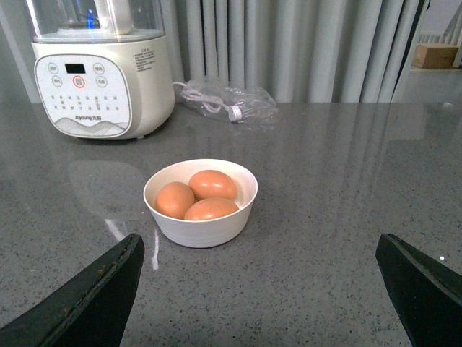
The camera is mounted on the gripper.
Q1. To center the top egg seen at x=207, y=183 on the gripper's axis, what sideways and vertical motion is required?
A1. Left 0.035 metres, down 0.094 metres.

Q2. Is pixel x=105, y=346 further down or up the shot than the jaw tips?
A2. Down.

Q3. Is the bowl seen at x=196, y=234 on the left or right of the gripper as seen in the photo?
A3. Left.

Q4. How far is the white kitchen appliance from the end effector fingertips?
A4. Roughly 0.417 metres.

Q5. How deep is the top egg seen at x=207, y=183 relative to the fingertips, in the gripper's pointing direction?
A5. Roughly 0.193 metres.

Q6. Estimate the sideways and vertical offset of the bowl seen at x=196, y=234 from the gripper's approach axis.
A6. Left 0.040 metres, down 0.107 metres.

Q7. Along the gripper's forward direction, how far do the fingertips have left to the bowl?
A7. Roughly 0.125 metres.

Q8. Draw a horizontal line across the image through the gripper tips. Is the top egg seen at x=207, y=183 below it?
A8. No.

